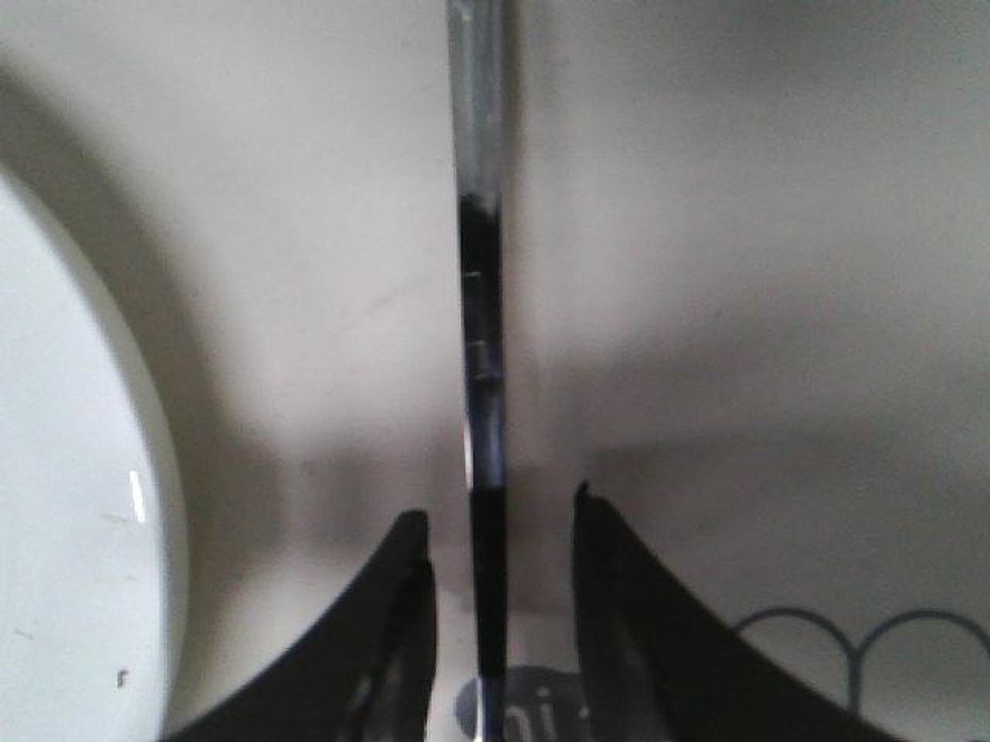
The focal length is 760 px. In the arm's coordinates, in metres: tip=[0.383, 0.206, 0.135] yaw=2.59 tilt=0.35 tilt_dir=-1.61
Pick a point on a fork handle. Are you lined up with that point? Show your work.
Fork handle: at (483, 373)
Spot straight below the gripper: (523, 534)
Offset right in the picture ≈ -0.006 m
Offset up in the picture ≈ 0.028 m
Picture right, in the arm's axes = (cos(yaw), sin(yaw)) = (cos(2.59), sin(2.59)) = (-0.852, 0.524)
Picture up, in the arm's axes = (-sin(yaw), cos(yaw)) = (-0.524, -0.852)
Move = offset right × picture right + offset up × picture up = -0.006 × (-0.852, 0.524) + 0.028 × (-0.524, -0.852) = (-0.010, -0.027) m
New position = tip + move = (0.383, 0.206) + (-0.010, -0.027) = (0.373, 0.179) m
Length of the move = √((-0.010)² + (-0.027)²) = 0.029 m
Lined up (within 0.02 m)? 0.029 ≥ 0.02, so no
